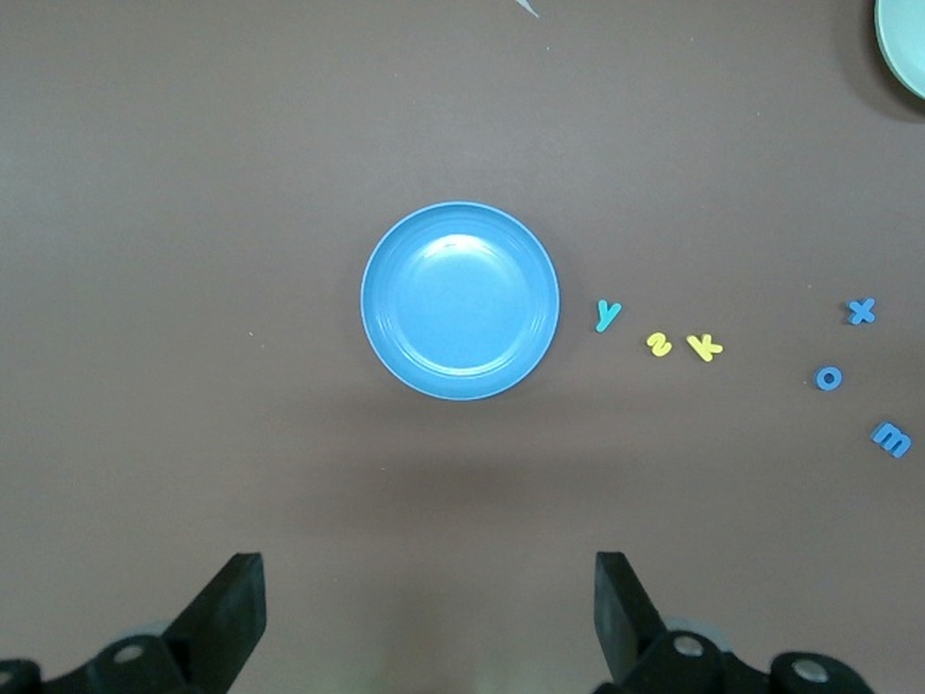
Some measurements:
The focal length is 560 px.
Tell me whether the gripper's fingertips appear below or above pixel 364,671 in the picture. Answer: above
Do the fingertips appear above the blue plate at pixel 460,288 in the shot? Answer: no
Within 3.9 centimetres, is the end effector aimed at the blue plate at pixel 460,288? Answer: no
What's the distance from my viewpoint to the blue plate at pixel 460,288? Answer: 57.2 centimetres
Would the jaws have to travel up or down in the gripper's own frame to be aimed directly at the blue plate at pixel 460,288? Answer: up
